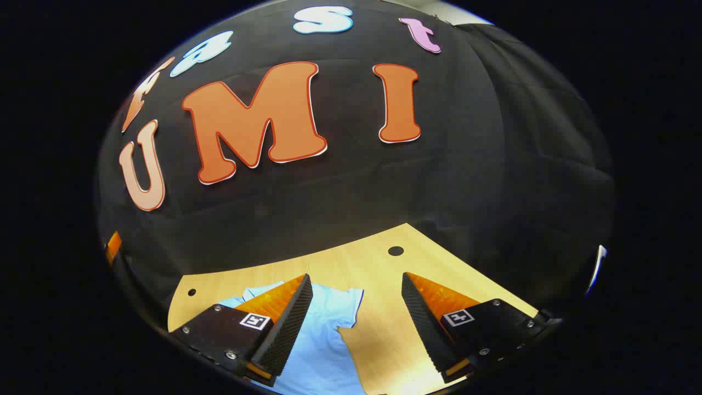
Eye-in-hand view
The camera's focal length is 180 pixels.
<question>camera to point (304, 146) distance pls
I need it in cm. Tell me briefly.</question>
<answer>42.6 centimeters or so.</answer>
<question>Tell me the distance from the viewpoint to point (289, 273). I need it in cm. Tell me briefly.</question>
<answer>Close to 51.7 centimeters.</answer>
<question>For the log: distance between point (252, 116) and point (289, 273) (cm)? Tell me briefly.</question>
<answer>Best guess: 54.4 centimeters.</answer>
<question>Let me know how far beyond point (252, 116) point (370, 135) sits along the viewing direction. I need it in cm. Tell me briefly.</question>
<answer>About 14.7 centimeters further away.</answer>
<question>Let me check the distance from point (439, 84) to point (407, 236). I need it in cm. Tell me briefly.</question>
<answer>Somewhere around 66.7 centimeters.</answer>
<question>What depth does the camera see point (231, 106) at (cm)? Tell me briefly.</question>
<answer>29.5 centimeters from the camera.</answer>
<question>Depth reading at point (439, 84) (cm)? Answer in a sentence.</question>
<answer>It's about 45.1 centimeters away.</answer>
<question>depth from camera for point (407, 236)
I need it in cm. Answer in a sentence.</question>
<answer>Its depth is about 60.8 centimeters.</answer>
